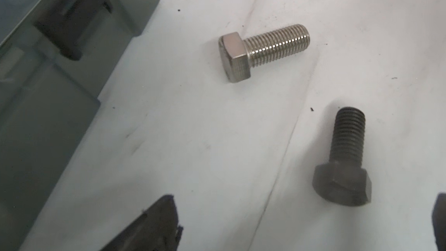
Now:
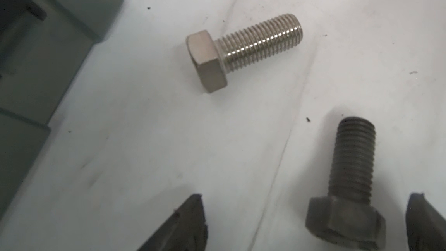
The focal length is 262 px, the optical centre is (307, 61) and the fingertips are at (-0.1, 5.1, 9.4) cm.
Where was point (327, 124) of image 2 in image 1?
[327, 113]
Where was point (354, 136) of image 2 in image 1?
[349, 121]
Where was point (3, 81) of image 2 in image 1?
[81, 60]
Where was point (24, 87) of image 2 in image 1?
[90, 66]
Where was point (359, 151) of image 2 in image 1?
[353, 131]
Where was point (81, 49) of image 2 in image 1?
[125, 40]
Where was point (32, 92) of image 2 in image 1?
[94, 71]
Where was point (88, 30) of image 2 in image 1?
[133, 25]
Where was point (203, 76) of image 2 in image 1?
[232, 68]
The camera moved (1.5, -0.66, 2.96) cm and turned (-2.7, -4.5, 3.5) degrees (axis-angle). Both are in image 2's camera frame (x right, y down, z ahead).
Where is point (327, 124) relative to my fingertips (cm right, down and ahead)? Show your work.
Match in image 1: (327, 113)
Lens distortion: small
With the camera's turn undone = (327, 113) rotated by (2.7, 4.5, -3.5) degrees = (350, 99)
Disparity in y = 99 - 124 = -25 px
Pixels from centre = 99 - 61 = 38 px
Depth = (focal length × move down - pixels from centre × move ahead) / disparity = (262 × (-0.66) - 38 × 2.96) / (-25) = (-172.92 - 112.48) / (-25) = -285.4 / (-25) = 11.4 cm
Right of the camera = (x - centre x) × depth / focal length = (327 - 307) × 11.4 / 262 = 0.9 cm
Down from the camera = (y - centre y) × depth / focal length = (124 - 61) × 11.4 / 262 = 2.7 cm
From the fingertips = (right, down, depth) - fingertips = (0.9, 2.7, 11.4) - (-0.1, 5.1, 9.4) = (1.0, -2.4, 2.0) cm
Would the fingertips close on that exact spot? no
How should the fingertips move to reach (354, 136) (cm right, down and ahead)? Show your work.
Match in image 1: (349, 121)
Lens distortion: small
With the camera's turn undone = (349, 121) rotated by (2.7, 4.5, -3.5) degrees = (373, 106)
Disparity in y = 106 - 136 = -30 px
Pixels from centre = 106 - 61 = 45 px
Depth = (focal length × move down - pixels from centre × move ahead) / disparity = (262 × (-0.66) - 45 × 2.96) / (-30) = (-172.92 - 133.2) / (-30) = -306.12 / (-30) = 10.2 cm
Right of the camera = (x - centre x) × depth / focal length = (354 - 307) × 10.2 / 262 = 1.8 cm
Down from the camera = (y - centre y) × depth / focal length = (136 - 61) × 10.2 / 262 = 2.9 cm
From the fingertips = (right, down, depth) - fingertips = (1.8, 2.9, 10.2) - (-0.1, 5.1, 9.4) = (1.9, -2.2, 0.8) cm
Would the fingertips close on that exact spot? no
